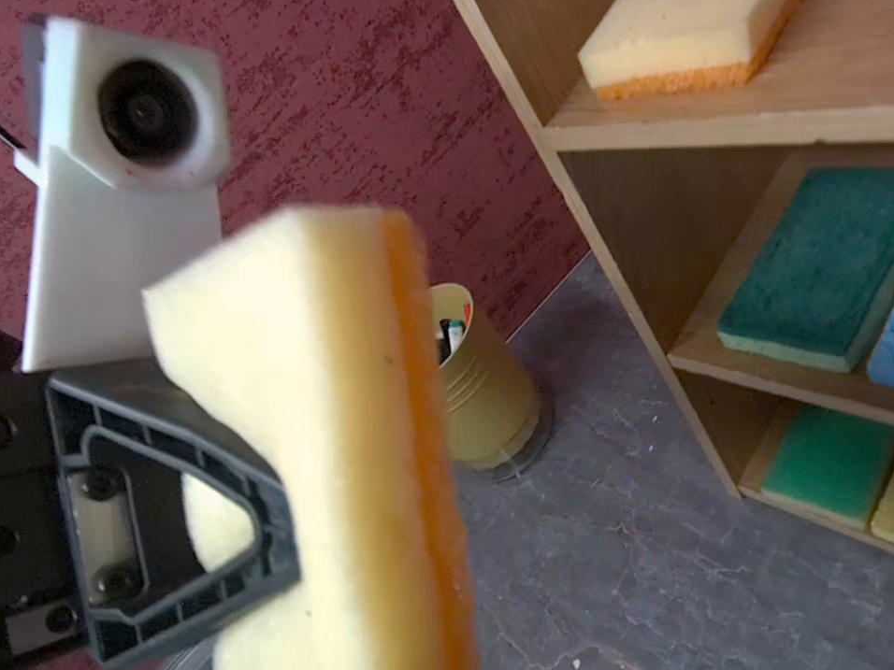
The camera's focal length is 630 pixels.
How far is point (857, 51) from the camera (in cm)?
19.4
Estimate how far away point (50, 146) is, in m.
0.139
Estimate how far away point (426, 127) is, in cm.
66.6
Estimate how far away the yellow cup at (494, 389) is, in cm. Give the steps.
True size ≈ 15.6 cm
Opposite edges: (486, 316), (505, 476)
Apparent size = sqrt((505 - 486)^2 + (476 - 316)^2) = 161 px
Depth = focal length * true size / apparent size = 630 * 15.6 / 161 = 61.0 cm
